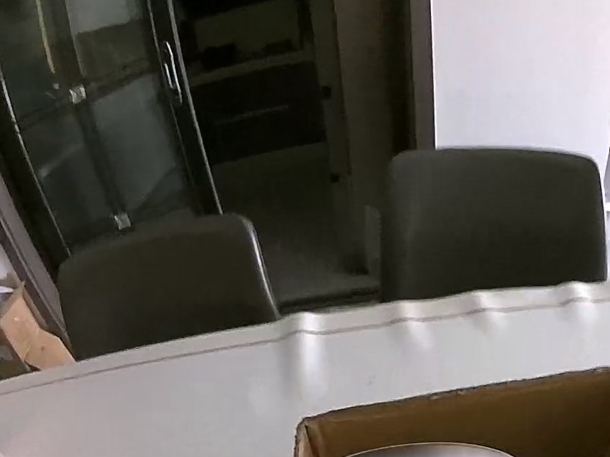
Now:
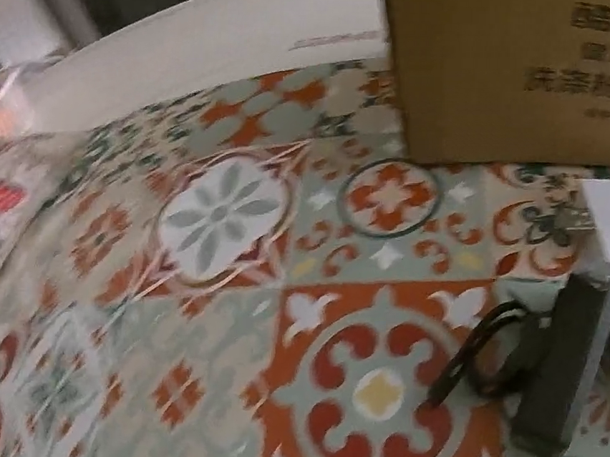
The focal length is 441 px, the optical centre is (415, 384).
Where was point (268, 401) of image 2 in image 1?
out of view
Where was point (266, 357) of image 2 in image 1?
out of view
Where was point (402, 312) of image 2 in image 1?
out of view
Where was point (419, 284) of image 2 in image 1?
out of view
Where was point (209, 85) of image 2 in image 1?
out of view
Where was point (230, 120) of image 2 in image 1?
out of view
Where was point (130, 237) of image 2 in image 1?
out of view
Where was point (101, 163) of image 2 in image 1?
out of view
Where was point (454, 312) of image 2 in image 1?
out of view
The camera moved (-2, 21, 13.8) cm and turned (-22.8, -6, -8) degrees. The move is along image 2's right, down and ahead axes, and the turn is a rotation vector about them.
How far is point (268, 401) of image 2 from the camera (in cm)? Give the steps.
Same point in image 1: out of view, so can't triangulate
Depth ≈ 17.3 cm
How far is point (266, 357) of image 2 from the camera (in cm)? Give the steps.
Same point in image 1: out of view, so can't triangulate
Depth ≈ 17.9 cm
